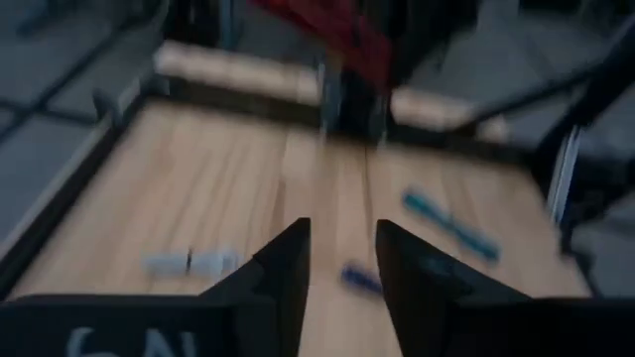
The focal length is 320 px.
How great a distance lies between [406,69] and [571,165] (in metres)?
0.525

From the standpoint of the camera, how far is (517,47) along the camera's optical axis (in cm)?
345.4

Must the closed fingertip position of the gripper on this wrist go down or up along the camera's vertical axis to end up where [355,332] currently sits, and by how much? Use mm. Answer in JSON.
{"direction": "down", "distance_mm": 155}

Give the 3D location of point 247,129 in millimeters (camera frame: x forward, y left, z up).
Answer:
(559, 126, 91)

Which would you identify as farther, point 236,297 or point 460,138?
point 460,138

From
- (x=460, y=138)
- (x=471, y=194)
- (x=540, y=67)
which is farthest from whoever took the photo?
(x=540, y=67)

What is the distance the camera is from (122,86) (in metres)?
1.850

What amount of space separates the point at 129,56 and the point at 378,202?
2.217 m

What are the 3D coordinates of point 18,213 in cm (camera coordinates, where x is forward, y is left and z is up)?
(123.9, 117.5, -12.5)

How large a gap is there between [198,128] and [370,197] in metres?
0.307

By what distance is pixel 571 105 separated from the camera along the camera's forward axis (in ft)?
1.850

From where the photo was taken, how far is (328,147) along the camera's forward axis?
0.566 metres

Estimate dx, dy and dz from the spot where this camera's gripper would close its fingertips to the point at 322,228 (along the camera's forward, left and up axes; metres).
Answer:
(0.344, 0.006, -0.047)

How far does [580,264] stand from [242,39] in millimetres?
2478

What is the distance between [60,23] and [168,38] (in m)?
0.864

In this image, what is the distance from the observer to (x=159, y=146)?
0.496m

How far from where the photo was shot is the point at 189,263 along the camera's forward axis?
1.237ft

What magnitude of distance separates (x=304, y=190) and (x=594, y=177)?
0.588 meters

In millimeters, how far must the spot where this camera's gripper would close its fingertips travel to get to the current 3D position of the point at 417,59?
148

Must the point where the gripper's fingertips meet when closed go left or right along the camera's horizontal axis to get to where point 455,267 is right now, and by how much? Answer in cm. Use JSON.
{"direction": "right", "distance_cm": 2.0}

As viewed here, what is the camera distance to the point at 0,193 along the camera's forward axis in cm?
128.3

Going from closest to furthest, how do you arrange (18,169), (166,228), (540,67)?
(166,228)
(18,169)
(540,67)

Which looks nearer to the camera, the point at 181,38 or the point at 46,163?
the point at 46,163

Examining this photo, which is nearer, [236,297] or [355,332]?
[236,297]

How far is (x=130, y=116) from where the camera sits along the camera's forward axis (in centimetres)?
51.7

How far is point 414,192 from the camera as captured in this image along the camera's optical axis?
1.740 ft

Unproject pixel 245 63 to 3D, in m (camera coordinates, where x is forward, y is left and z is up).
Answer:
(0.689, 0.160, 0.253)
